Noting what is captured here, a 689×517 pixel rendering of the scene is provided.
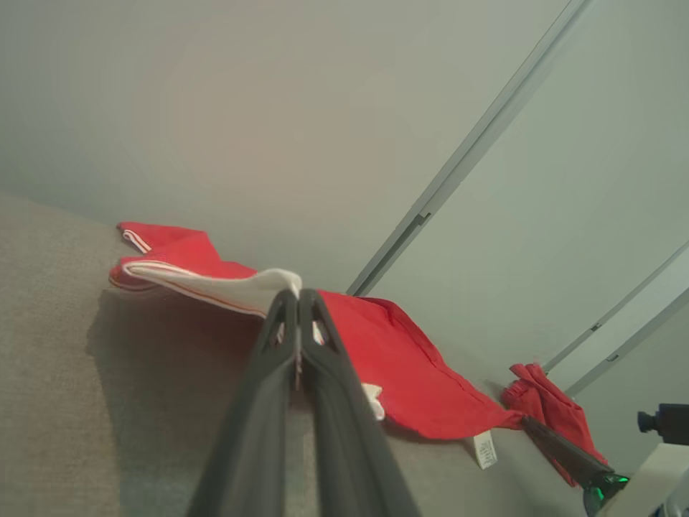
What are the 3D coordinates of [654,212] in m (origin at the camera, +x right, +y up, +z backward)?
(0.858, 0.128, -1.057)

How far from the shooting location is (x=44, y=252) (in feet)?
0.728

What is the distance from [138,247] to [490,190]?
2.447 feet

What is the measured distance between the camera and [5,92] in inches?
16.32

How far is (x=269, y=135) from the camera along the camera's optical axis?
1.914 ft

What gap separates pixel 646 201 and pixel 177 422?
1253 millimetres

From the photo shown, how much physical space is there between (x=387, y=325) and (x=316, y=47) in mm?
427

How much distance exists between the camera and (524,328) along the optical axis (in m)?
1.176

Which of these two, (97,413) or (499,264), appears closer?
(97,413)

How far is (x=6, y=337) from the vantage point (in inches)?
6.19

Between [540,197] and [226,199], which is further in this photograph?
[540,197]

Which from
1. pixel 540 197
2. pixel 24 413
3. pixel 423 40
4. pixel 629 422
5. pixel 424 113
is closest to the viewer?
pixel 24 413

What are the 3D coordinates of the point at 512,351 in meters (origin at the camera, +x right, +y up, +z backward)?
(0.558, -0.315, -1.236)

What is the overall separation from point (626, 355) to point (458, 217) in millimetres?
856

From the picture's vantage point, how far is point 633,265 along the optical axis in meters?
1.174

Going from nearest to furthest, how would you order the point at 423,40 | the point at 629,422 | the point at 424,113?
1. the point at 423,40
2. the point at 424,113
3. the point at 629,422

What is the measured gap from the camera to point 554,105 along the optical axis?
756 millimetres

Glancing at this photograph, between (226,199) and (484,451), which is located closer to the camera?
(484,451)

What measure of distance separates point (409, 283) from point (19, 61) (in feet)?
2.737

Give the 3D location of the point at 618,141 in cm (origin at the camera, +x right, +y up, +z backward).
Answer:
(61.7, 26.4, -86.2)

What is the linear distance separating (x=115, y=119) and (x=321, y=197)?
0.362 metres

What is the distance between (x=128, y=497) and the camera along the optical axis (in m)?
0.137

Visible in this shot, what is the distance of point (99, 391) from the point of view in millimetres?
166
